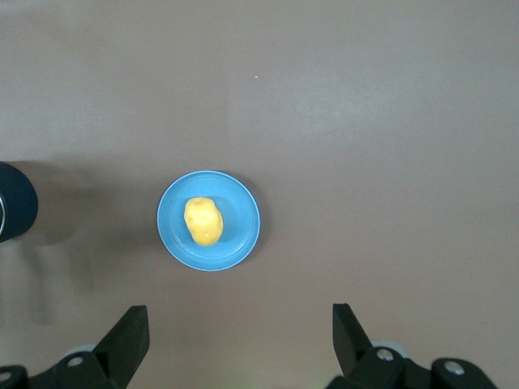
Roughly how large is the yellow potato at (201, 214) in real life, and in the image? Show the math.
Physical size: about 9.1 cm
Opposite edges: (192, 197), (215, 242)
Size in the image = sqrt((215 - 192)^2 + (242 - 197)^2) = 51 px
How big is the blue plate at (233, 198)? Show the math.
Physical size: about 19.8 cm
Opposite edges: (157, 220), (259, 220)
Size in the image = 259 - 157 = 102 px
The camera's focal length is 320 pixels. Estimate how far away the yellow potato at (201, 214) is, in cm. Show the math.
Distance from the camera = focal length * physical size / size in the image = 320 * 9.1 / 51 = 57.1 cm
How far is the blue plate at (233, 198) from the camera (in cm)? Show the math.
Distance from the camera = focal length * physical size / size in the image = 320 * 19.8 / 102 = 62.1 cm
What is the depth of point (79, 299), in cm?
66.3
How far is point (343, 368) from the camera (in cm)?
13.0
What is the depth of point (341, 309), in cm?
14.2
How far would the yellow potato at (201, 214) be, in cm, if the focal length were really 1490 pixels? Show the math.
Distance from the camera = focal length * physical size / size in the image = 1490 * 9.1 / 51 = 265.9 cm
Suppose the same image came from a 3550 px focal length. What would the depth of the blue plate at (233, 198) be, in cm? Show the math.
Distance from the camera = focal length * physical size / size in the image = 3550 * 19.8 / 102 = 689.1 cm
